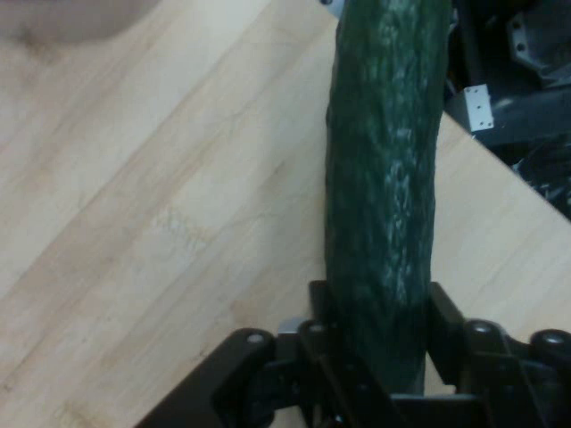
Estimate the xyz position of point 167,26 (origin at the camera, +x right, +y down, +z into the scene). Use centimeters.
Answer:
(-5.1, -8.0, 23.2)

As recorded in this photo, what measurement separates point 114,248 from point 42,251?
3.0 centimetres

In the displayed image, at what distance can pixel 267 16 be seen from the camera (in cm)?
23.6

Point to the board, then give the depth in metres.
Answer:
(160, 223), 0.228 metres

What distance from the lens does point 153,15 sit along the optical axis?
0.231m

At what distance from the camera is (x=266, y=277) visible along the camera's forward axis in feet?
0.751

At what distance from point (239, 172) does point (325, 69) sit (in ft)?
0.189

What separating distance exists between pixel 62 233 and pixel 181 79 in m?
0.082

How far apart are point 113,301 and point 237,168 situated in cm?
7.7

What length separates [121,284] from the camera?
228mm

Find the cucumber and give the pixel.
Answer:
[384,178]

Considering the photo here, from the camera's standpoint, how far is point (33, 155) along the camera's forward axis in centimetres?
22.8

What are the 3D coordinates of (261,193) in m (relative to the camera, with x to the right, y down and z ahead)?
(-0.010, -0.008, 0.229)

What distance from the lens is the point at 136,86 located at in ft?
0.754

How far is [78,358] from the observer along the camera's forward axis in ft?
0.747

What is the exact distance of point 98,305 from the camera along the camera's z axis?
8.97 inches
